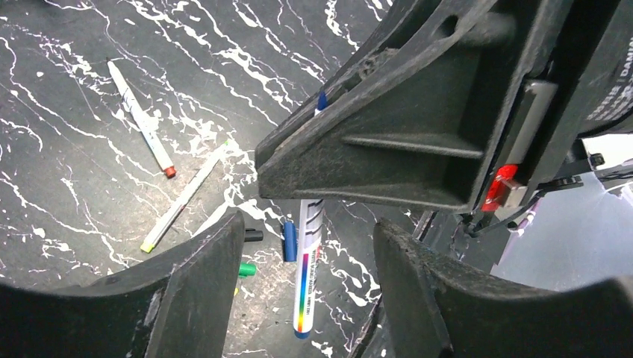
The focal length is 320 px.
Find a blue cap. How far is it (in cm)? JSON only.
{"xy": [289, 240], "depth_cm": 34.2}
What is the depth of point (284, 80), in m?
0.40
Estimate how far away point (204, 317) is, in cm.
9.6
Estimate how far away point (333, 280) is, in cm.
36.0
